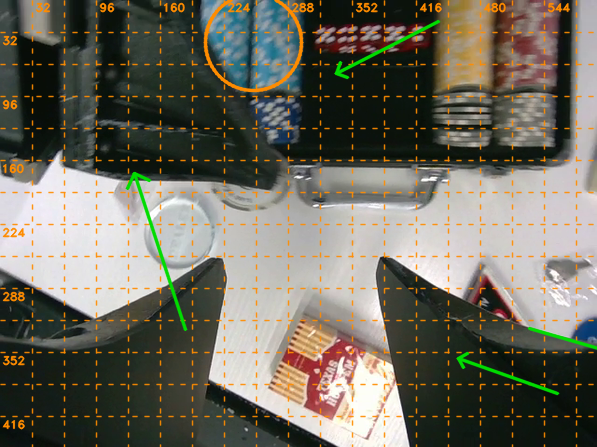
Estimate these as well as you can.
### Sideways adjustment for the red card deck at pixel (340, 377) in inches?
1.3 in right

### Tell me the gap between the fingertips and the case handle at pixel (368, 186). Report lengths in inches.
7.0 in

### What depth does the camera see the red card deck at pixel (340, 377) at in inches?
11.6 in

